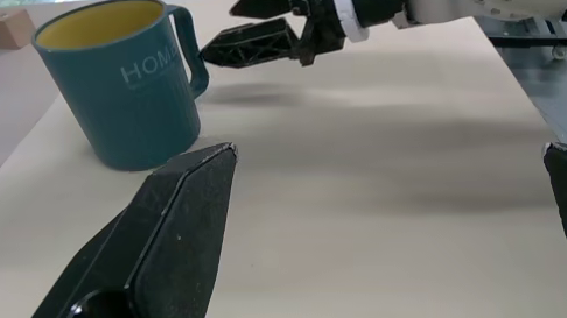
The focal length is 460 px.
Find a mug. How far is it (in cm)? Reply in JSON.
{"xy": [126, 82], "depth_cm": 28.3}
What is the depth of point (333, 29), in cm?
33.4
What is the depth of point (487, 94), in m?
0.370
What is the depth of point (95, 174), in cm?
32.7
